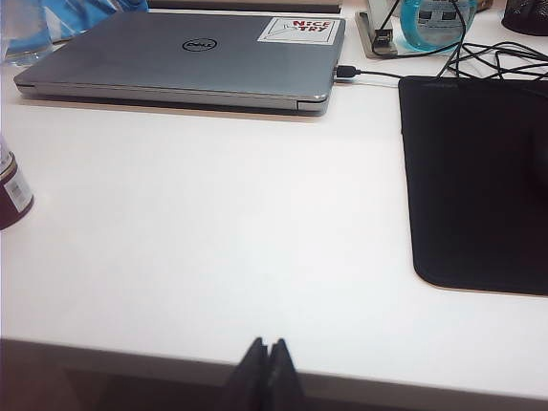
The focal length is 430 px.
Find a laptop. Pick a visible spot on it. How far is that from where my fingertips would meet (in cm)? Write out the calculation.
Where the fingertips would meet: pixel (270, 357), depth ≈ 9.6 cm
Laptop: pixel (274, 62), depth ≈ 46.8 cm
Ahead = object depth - fingertip depth = 46.8 - 9.6 = 37.2 cm
Right of the fingertips ≈ -3.0 cm
Down from the fingertips ≈ -17.2 cm
Total distance = √(ahead² + right² + down²) = √(37.2² + (-3.0)² + (-17.2)²) = 41.1 cm
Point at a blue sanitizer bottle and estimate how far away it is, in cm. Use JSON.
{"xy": [430, 21], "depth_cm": 51.5}
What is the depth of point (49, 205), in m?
0.321
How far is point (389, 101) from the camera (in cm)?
44.1
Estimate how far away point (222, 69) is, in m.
0.454
